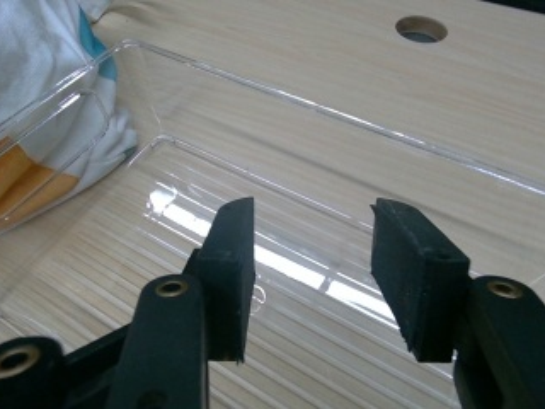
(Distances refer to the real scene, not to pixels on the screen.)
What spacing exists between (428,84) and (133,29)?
11.07 inches

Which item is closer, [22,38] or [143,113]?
[22,38]

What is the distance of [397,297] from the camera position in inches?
3.32

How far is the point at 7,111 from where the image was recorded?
7.22 inches

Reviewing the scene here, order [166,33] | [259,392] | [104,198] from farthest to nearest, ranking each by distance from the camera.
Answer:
[166,33], [104,198], [259,392]

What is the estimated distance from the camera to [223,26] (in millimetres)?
363

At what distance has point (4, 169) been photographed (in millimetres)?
200

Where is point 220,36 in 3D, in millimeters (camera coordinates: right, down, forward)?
(-49, -160, 352)

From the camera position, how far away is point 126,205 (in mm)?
243

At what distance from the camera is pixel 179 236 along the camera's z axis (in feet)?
0.749

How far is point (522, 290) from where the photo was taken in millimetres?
67

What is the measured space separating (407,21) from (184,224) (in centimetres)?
30.2

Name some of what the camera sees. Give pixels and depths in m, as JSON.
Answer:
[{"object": "tray", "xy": [467, 162], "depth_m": 0.254}]

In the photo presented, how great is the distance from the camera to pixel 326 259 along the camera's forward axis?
216 mm

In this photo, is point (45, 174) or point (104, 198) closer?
point (45, 174)

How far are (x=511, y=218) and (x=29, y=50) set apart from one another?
289 mm

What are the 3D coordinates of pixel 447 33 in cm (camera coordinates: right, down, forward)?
(16.7, -16.4, 34.7)

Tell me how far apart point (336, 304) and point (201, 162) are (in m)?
0.134
